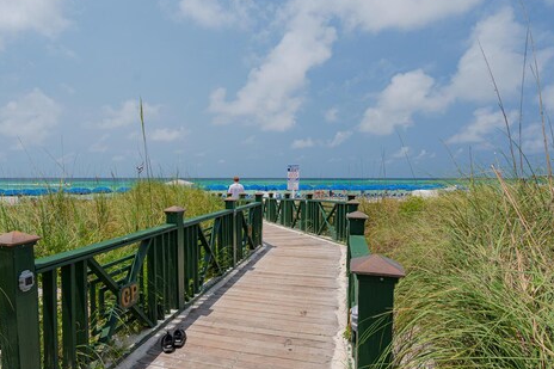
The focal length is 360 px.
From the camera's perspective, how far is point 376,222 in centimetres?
878

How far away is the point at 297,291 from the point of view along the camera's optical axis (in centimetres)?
488

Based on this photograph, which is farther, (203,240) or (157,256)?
(203,240)

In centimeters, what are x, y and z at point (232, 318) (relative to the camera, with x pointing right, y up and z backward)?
(-50, -147, -387)

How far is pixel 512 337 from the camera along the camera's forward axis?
1696mm

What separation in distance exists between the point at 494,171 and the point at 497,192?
348 mm

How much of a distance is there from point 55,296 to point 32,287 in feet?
0.91

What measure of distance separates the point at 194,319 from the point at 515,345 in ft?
9.76

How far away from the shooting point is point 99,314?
2.94 meters

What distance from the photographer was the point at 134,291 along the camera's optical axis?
3081 millimetres

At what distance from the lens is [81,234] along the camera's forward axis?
4.32 metres

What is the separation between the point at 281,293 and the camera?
4809 mm

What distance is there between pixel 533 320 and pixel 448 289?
424 mm

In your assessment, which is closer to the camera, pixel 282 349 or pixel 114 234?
pixel 282 349

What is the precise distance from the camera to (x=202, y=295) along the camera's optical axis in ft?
15.0

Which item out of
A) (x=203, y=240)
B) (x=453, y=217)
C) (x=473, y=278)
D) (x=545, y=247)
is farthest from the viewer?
(x=203, y=240)

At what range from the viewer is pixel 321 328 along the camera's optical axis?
366 centimetres

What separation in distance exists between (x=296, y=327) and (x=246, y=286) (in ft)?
5.05

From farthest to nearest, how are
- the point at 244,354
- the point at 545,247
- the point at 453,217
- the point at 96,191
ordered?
the point at 96,191 → the point at 453,217 → the point at 244,354 → the point at 545,247

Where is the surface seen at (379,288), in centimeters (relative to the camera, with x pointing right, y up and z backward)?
(49, -51, -179)

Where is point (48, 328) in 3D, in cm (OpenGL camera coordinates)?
(-146, -93, -216)

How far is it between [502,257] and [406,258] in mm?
1249
